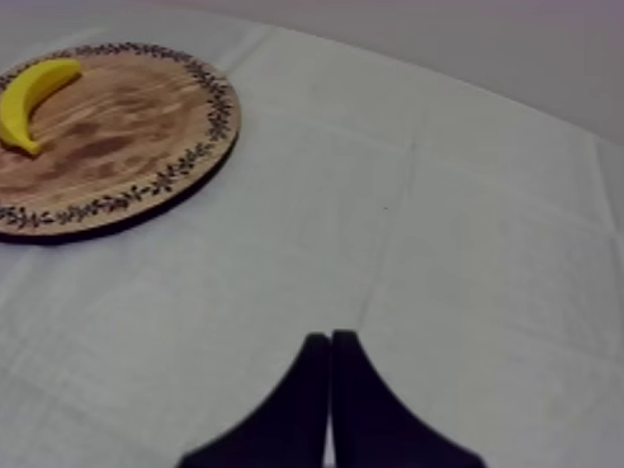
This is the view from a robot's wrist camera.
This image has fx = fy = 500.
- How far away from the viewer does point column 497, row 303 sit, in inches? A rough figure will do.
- 14 inches.
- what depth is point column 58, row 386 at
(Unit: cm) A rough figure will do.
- 25 centimeters.
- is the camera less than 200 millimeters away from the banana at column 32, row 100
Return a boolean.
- False
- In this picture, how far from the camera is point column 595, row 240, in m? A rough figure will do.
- 0.42 meters.
